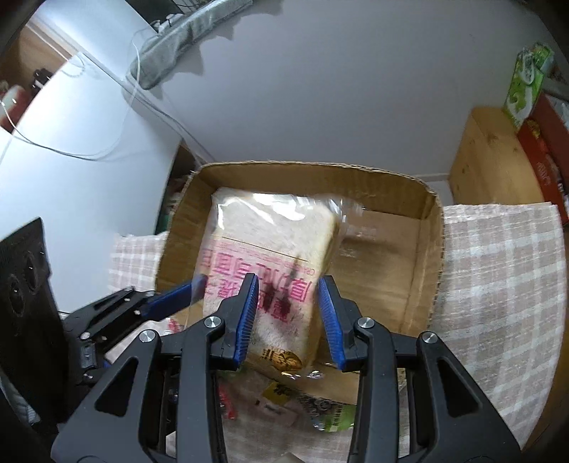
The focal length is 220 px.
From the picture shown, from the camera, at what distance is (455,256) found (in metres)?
0.159

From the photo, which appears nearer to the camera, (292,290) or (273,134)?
(292,290)

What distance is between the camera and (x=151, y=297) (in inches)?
4.99

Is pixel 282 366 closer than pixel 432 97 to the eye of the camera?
Yes

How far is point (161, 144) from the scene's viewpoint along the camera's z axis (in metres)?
0.587

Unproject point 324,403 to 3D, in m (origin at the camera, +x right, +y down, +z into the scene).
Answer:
(0.038, 0.173, 0.159)

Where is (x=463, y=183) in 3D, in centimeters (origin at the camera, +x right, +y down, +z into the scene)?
(64.8, -15.4, 59.4)

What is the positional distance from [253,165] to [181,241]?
0.125 meters

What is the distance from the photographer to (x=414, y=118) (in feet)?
1.691

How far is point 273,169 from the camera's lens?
0.202 meters

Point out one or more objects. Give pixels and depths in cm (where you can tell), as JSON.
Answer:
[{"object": "checked cloth", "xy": [505, 284]}, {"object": "open cardboard box", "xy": [432, 256], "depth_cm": 13.5}]

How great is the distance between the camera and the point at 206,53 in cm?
37.7

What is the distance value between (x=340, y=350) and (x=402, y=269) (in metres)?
0.136

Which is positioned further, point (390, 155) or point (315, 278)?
point (390, 155)

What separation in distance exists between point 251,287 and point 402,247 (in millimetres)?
144

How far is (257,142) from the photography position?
0.707 meters

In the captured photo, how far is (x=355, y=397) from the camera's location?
0.372 ft

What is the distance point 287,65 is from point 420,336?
55.6 centimetres
